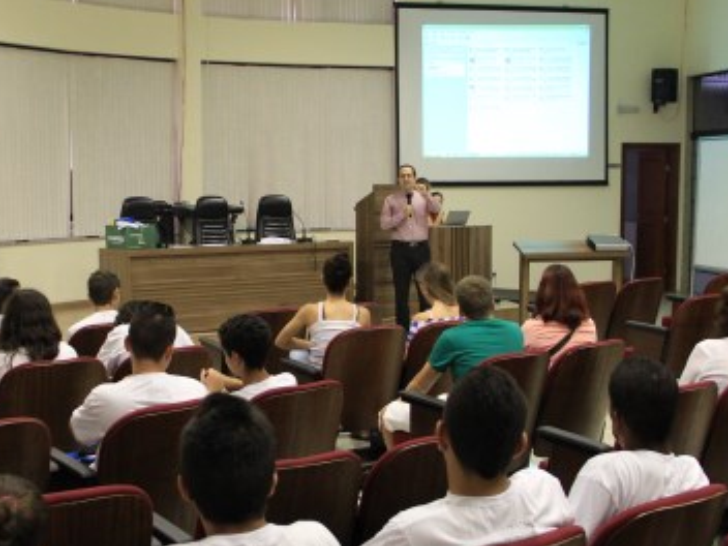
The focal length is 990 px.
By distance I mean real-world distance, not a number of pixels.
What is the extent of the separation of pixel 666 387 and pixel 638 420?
10cm

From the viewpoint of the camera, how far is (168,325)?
319cm

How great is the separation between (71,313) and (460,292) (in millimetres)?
6363

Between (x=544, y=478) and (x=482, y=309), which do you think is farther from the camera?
(x=482, y=309)

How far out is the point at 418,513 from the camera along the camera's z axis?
1819 millimetres

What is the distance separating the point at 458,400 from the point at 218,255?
262 inches

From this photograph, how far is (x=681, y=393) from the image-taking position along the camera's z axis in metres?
3.30

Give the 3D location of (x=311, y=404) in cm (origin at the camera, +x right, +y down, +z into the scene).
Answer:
(-17, 42, 314)

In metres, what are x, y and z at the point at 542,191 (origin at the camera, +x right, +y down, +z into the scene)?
(2.07, -0.94, 11.75)

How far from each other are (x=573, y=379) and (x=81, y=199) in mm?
6828

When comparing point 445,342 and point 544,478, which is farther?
point 445,342

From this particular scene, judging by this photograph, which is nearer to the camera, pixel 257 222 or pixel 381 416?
pixel 381 416

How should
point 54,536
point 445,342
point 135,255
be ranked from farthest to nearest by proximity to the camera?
1. point 135,255
2. point 445,342
3. point 54,536

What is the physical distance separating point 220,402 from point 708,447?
2160 millimetres

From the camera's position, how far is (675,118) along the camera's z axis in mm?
12216

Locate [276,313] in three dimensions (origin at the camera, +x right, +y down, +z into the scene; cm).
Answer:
(-49, 22, 547)

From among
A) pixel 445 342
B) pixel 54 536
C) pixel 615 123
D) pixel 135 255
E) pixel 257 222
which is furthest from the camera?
pixel 615 123

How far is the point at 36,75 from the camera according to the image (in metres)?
9.23

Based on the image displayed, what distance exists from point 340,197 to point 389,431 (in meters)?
7.32

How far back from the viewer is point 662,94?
1186 cm

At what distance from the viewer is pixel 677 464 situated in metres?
2.39

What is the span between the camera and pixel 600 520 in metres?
2.30

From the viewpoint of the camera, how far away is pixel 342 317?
190 inches
